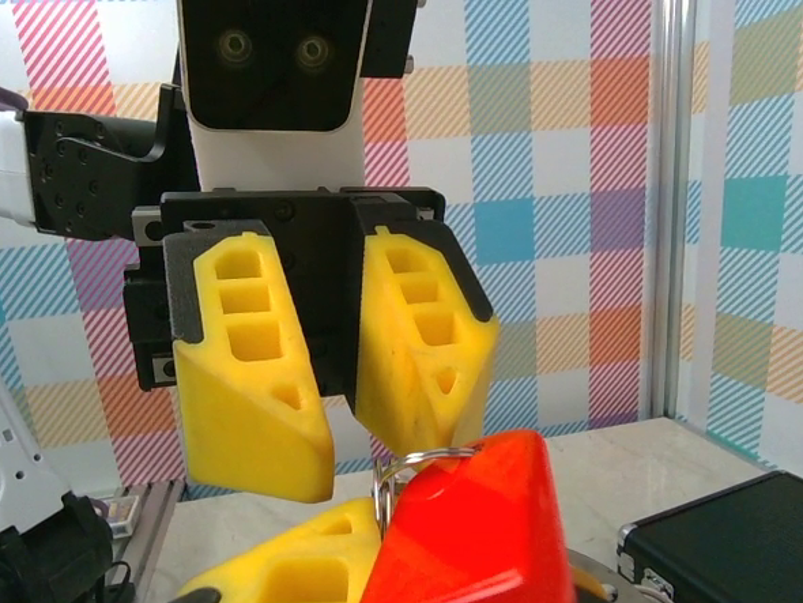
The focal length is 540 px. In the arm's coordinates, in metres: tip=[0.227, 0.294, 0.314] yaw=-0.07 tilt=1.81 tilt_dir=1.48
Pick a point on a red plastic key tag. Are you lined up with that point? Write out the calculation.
Red plastic key tag: at (470, 572)
Going straight down, the gripper lands at: (386, 530)
Offset right in the image ≈ 0.009 m
Offset up in the image ≈ -0.034 m
Image right, in the arm's axes = (cos(yaw), sin(yaw)) = (cos(-0.07), sin(-0.07)) = (0.998, -0.070)
Image up, in the arm's axes = (-sin(yaw), cos(yaw)) = (0.070, 0.998)
Move = offset right × image right + offset up × image up = 0.009 × (0.998, -0.070) + (-0.034) × (0.070, 0.998) = (0.007, -0.035) m
Goal = tip + move = (0.227, 0.294) + (0.007, -0.035) = (0.234, 0.259) m
Length of the move = √(0.007² + (-0.035)²) = 0.036 m
Lined up (within 0.02 m)? 0.036 ≥ 0.02, so no
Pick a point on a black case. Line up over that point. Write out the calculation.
Black case: at (732, 554)
Going straight down, the gripper lands at: (386, 530)
Offset right in the image ≈ 0.256 m
Offset up in the image ≈ 0.282 m (measured in the arm's xy plane; from this camera angle, the point appears below the landing spot)
Image right, in the arm's axes = (cos(yaw), sin(yaw)) = (cos(-0.07), sin(-0.07)) = (0.998, -0.070)
Image up, in the arm's axes = (-sin(yaw), cos(yaw)) = (0.070, 0.998)
Move = offset right × image right + offset up × image up = 0.256 × (0.998, -0.070) + 0.282 × (0.070, 0.998) = (0.275, 0.264) m
Goal = tip + move = (0.227, 0.294) + (0.275, 0.264) = (0.502, 0.558) m
Length of the move = √(0.275² + 0.264²) = 0.381 m
Lined up before the move (within 0.02 m)? 0.381 ≥ 0.02, so no
